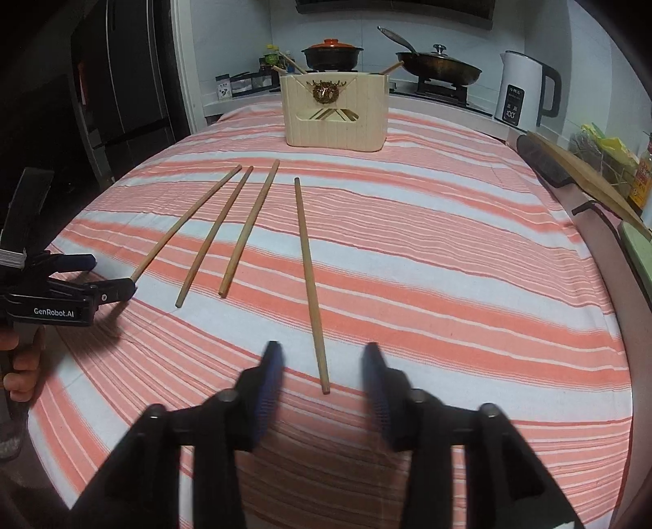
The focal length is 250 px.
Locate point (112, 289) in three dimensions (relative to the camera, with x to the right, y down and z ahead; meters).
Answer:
(-0.166, 0.006, 0.147)

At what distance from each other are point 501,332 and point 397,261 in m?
0.093

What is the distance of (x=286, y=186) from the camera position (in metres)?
0.266

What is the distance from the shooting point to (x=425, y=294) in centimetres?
15.9

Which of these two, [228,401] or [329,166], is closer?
[228,401]

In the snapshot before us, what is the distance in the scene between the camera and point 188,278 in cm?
17.6

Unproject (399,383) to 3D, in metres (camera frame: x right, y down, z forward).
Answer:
(0.030, 0.039, 0.088)

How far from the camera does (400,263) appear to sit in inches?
7.10

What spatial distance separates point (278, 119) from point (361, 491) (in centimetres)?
68.1

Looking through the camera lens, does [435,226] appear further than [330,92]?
No

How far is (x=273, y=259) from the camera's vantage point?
0.187 m

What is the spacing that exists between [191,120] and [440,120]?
848mm

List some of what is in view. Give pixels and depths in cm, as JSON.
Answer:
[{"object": "striped cloth", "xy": [469, 285], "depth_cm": 16.2}]

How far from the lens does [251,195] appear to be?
10.22 inches

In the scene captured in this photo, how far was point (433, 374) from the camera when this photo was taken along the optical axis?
12.2cm

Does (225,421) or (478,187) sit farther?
(478,187)

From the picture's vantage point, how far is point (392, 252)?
0.187 m

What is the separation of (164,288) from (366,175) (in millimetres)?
247
